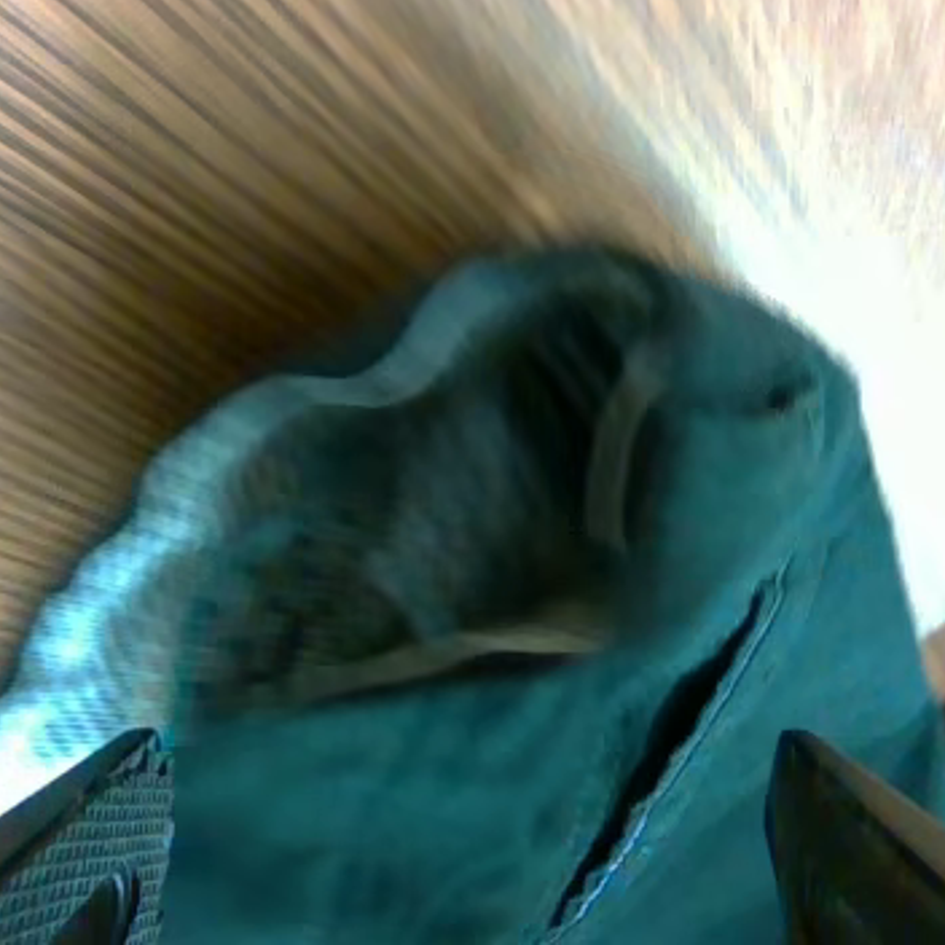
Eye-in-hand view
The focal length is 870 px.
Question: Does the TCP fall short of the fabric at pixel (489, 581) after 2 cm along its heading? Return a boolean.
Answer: True

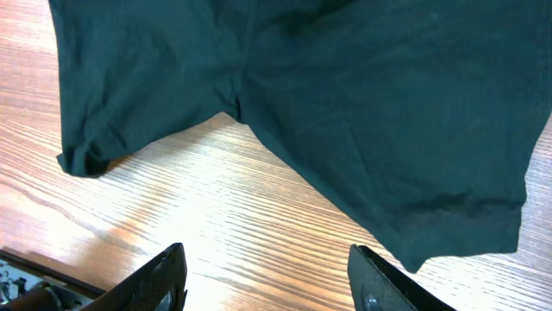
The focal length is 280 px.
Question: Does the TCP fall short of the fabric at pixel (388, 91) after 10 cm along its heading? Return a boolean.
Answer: True

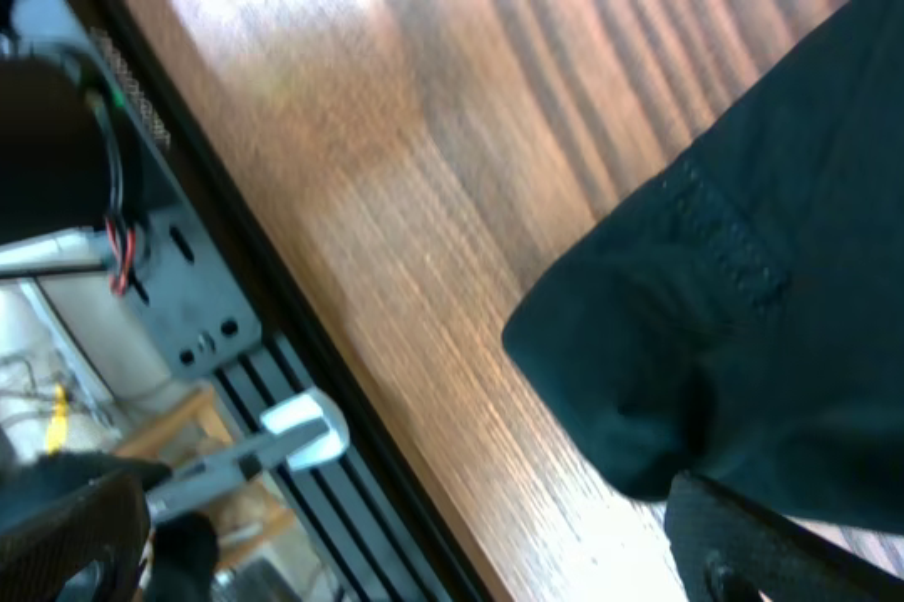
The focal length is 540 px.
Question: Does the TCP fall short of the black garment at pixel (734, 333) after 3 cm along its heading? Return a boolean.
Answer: True

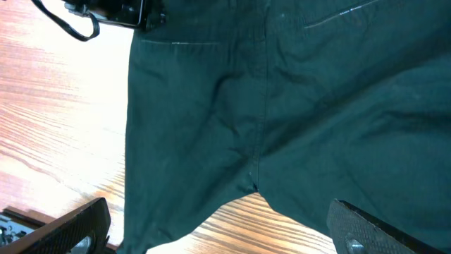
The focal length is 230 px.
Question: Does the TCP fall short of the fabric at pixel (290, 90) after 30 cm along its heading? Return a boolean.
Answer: False

